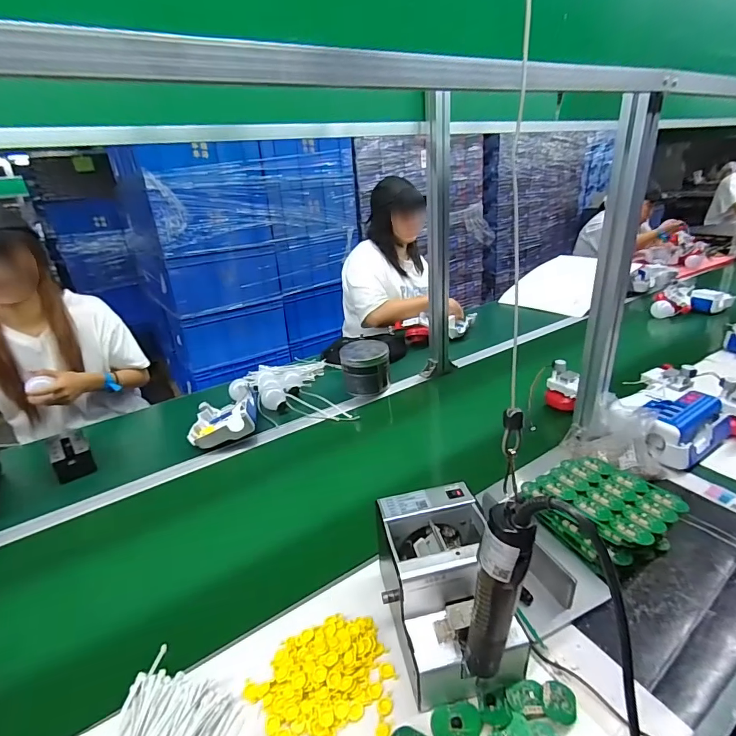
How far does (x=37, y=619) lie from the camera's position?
1.899 feet

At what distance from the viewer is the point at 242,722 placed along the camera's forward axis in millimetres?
455

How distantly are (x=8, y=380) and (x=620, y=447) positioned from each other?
141.1 centimetres

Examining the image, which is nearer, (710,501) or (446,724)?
(446,724)

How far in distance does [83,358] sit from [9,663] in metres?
0.812

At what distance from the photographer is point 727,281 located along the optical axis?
191.6 cm

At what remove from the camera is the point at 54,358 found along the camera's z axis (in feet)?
3.674

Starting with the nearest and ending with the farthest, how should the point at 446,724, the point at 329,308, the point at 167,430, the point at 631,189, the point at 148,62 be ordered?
1. the point at 148,62
2. the point at 446,724
3. the point at 631,189
4. the point at 167,430
5. the point at 329,308

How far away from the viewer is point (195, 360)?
1.993 meters

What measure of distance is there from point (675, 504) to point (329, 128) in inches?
46.93

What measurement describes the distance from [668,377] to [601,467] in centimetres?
36.8

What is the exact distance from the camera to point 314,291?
2.294 m

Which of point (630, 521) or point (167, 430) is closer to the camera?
point (630, 521)

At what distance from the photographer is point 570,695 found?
1.480 feet

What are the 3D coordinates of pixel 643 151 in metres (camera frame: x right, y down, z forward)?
(0.404, -0.317, 0.613)

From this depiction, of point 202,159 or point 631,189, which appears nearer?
point 631,189

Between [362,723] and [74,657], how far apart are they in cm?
43.2

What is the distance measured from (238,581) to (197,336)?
1.406m

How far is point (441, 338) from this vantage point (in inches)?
44.44

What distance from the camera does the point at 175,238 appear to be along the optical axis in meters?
1.810

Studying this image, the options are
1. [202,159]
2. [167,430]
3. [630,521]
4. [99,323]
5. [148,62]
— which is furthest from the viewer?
[202,159]

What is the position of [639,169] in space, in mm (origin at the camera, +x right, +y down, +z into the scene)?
(406, -296, 625)

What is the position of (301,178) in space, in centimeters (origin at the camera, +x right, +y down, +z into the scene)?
(-32.3, -92.0, 203.5)
